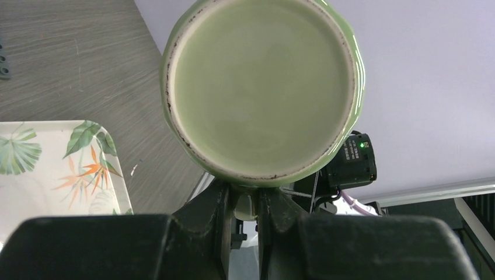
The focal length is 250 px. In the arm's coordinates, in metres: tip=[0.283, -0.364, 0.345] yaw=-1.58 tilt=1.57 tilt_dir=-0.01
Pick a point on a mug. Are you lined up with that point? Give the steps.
Mug: at (262, 70)
Going straight down, the gripper lands: left of the picture
Offset right in the picture ~ -0.063 m (measured in the arm's xy plane; from this camera angle, the point appears right of the landing spot)
Offset up in the picture ~ -0.006 m
Picture right, in the arm's axes = (cos(yaw), sin(yaw)) = (cos(-1.58), sin(-1.58)) = (-0.009, -1.000)
Picture up, in the arm's axes = (-sin(yaw), cos(yaw)) = (1.000, -0.009)
Move = offset right * picture right + offset up * picture up = -0.063 * (-0.009, -1.000) + (-0.006) * (1.000, -0.009) = (-0.005, 0.063) m
Goal = tip + move = (0.283, -0.364) + (-0.005, 0.063) = (0.278, -0.301) m
Length of the move = sqrt((-0.005)**2 + 0.063**2) = 0.063 m
Lined up (within 0.02 m)? 0.063 >= 0.02, so no
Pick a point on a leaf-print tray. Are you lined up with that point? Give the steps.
Leaf-print tray: at (62, 180)
Going straight down, the gripper lands: left of the picture
Offset right in the picture ~ 0.048 m
Offset up in the picture ~ 0.103 m
Picture right, in the arm's axes = (cos(yaw), sin(yaw)) = (cos(-1.58), sin(-1.58)) = (-0.009, -1.000)
Picture up, in the arm's axes = (-sin(yaw), cos(yaw)) = (1.000, -0.009)
Move = offset right * picture right + offset up * picture up = 0.048 * (-0.009, -1.000) + 0.103 * (1.000, -0.009) = (0.103, -0.049) m
Goal = tip + move = (0.283, -0.364) + (0.103, -0.049) = (0.386, -0.413) m
Length of the move = sqrt(0.103**2 + (-0.049)**2) = 0.114 m
Lined up (within 0.02 m)? 0.114 >= 0.02, so no
